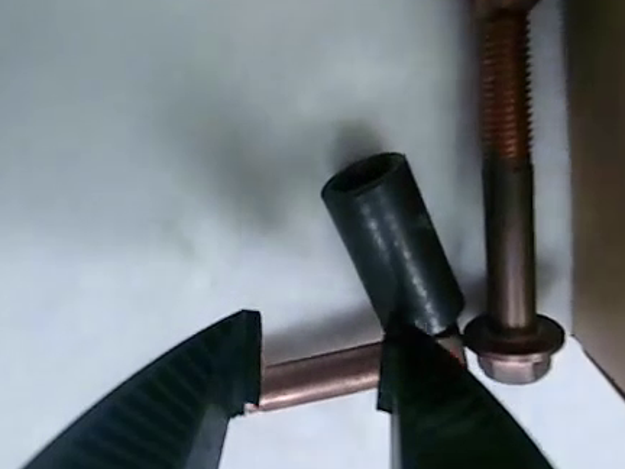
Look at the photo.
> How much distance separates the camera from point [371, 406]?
Approx. 6.2 inches.
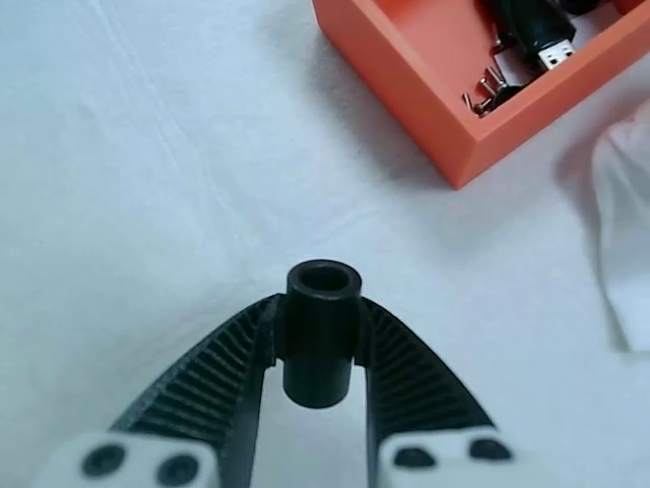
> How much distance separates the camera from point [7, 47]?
Approx. 9.4 inches.
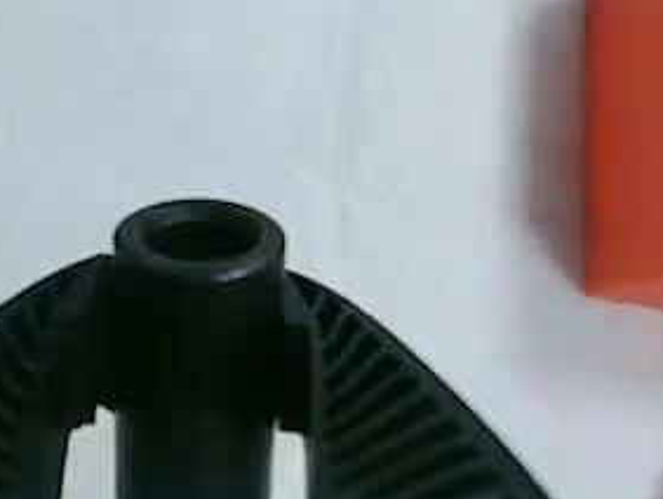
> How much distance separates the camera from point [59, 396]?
Approx. 4.4 inches.
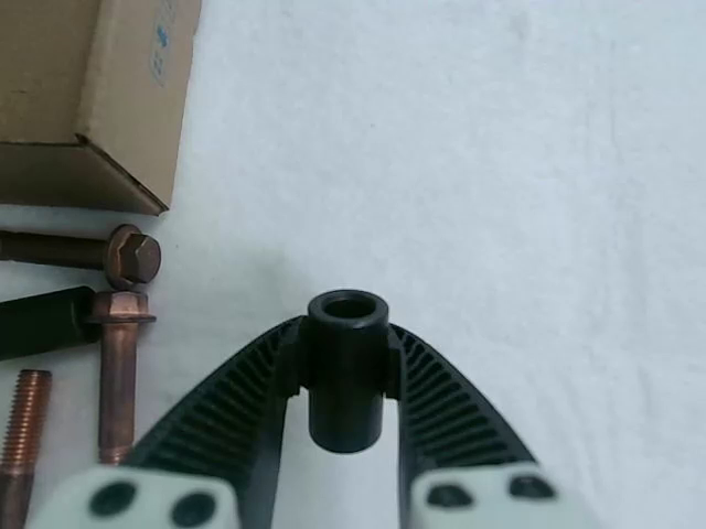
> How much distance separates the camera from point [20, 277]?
Approx. 6.4 inches.
